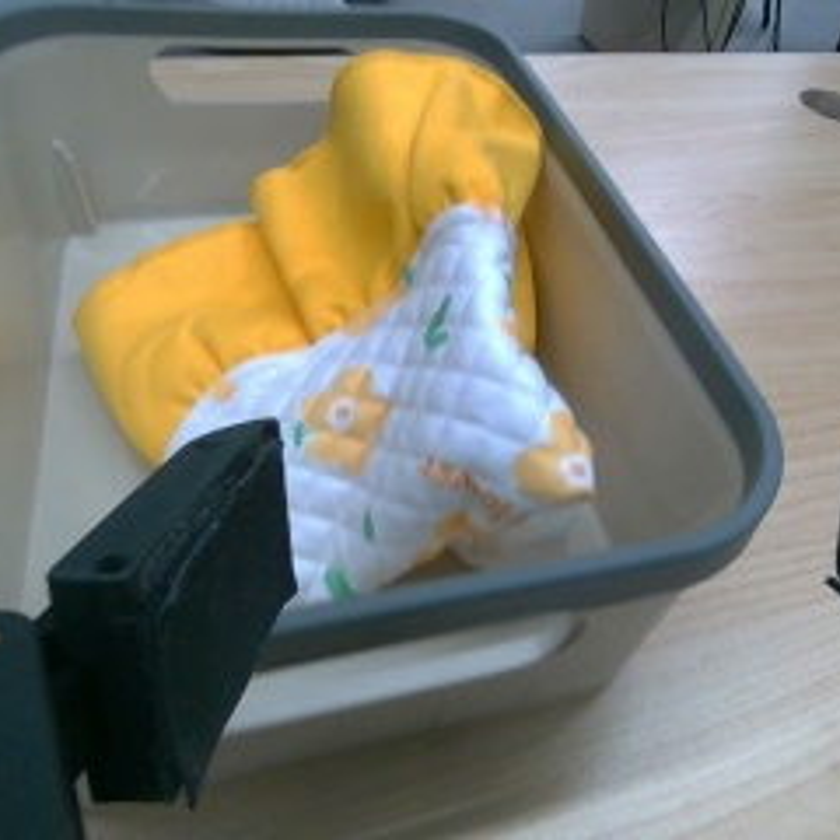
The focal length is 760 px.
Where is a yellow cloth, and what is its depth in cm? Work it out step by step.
Location: (236, 295)
Edge pixels: (92, 370), (508, 92)
Apparent size = √((508 - 92)² + (370 - 92)²) = 500 px
Physical size ≈ 16.3 cm
Depth = focal length × physical size / apparent size = 760 × 16.3 / 500 = 24.8 cm
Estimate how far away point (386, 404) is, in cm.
20.7
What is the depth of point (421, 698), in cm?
17.1
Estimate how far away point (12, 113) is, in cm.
27.1
